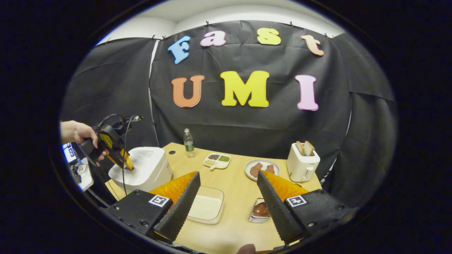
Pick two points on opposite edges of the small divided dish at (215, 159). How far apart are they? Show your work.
Actual size ≈ 17.5 cm
Edge pixels: (204, 159), (230, 161)
Size in the image = √((230 - 204)² + (161 - 159)²) = 26 px
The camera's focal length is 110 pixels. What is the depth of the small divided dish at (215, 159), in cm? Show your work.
Distance from the camera = focal length × actual size / size in the image = 110 × 17.5 / 26 = 74.0 cm
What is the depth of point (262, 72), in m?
0.730
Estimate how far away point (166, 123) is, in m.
1.075
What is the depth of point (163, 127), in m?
1.098
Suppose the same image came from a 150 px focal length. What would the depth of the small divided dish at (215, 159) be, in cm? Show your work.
Distance from the camera = focal length × actual size / size in the image = 150 × 17.5 / 26 = 101.0 cm
